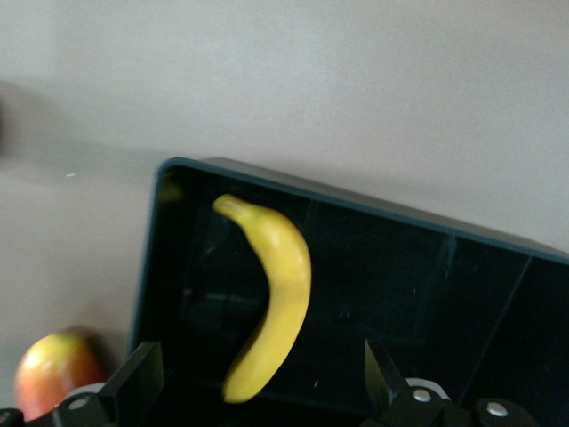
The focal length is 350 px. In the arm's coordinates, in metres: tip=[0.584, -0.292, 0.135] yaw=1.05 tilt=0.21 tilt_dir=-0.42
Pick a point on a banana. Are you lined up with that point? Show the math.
Banana: at (277, 242)
Going straight down, the gripper lands at: (270, 258)
Offset right in the image: about 0.006 m
Offset up in the image: about 0.014 m
Image right, in the arm's axes = (cos(yaw), sin(yaw)) = (cos(1.05), sin(1.05)) = (0.498, 0.867)
Image up, in the arm's axes = (-sin(yaw), cos(yaw)) = (-0.867, 0.498)
Move = offset right * image right + offset up * image up = 0.006 * (0.498, 0.867) + 0.014 * (-0.867, 0.498) = (-0.009, 0.012) m
Target = tip + move = (0.584, -0.292) + (-0.009, 0.012) = (0.575, -0.280) m
Distance to move = sqrt((-0.009)^2 + 0.012^2) = 0.015 m
Lined up (within 0.02 m)? 0.015 < 0.02, so yes
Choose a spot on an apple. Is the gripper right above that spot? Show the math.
Apple: at (60, 364)
Going straight down, the gripper lands at: (270, 258)
Offset right in the image: about -0.179 m
Offset up in the image: about -0.090 m
Image right, in the arm's axes = (cos(yaw), sin(yaw)) = (cos(1.05), sin(1.05)) = (0.498, 0.867)
Image up, in the arm's axes = (-sin(yaw), cos(yaw)) = (-0.867, 0.498)
Move = offset right * image right + offset up * image up = -0.179 * (0.498, 0.867) + (-0.090) * (-0.867, 0.498) = (-0.011, -0.200) m
Target = tip + move = (0.584, -0.292) + (-0.011, -0.200) = (0.573, -0.492) m
Distance to move = sqrt((-0.011)^2 + (-0.200)^2) = 0.200 m
Lined up (within 0.02 m)? 0.200 >= 0.02, so no
